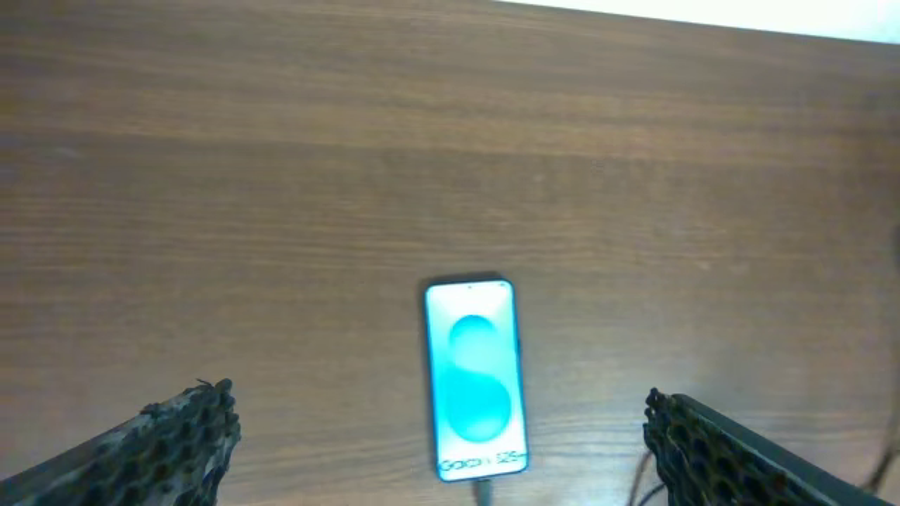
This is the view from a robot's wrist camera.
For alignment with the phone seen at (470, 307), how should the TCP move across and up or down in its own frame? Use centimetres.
It's 1.6 centimetres to the right and 13.5 centimetres down.
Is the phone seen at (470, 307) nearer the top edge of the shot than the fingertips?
Yes.
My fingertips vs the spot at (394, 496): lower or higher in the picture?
The fingertips are higher in the picture.
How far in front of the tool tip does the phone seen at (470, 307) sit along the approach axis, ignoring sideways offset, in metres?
It's 0.251 metres.
